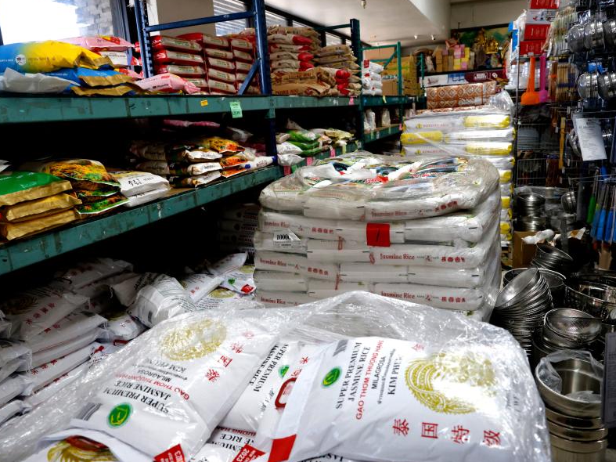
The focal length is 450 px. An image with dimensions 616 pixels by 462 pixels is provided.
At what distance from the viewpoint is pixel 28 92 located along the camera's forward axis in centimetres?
129

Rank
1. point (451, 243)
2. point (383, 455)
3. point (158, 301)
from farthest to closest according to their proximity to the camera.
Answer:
point (158, 301)
point (451, 243)
point (383, 455)

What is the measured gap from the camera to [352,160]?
2.51 metres

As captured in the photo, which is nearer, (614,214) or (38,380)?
(38,380)

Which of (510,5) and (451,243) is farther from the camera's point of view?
(510,5)

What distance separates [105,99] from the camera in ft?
5.09

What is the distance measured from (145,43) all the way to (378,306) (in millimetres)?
2442

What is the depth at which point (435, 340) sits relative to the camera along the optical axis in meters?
1.28

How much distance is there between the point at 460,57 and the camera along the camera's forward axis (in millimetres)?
11096

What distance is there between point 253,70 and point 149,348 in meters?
1.90

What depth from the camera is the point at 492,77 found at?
10923 mm

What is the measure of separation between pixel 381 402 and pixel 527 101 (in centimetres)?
634

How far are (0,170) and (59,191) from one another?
7.2 inches

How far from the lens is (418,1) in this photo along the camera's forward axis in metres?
6.70

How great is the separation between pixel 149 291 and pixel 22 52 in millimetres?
1047

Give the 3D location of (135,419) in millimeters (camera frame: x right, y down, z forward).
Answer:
(-385, 420, 1017)

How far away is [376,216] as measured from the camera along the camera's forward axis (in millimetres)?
1722

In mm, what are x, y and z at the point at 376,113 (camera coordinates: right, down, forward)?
(923, -1574, 5974)

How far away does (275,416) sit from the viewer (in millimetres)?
1097

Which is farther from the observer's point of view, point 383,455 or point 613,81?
point 613,81

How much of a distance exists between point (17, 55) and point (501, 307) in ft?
8.13

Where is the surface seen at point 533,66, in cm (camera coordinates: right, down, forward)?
(305, -223, 598)

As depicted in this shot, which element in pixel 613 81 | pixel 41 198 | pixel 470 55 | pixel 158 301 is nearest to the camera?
pixel 41 198
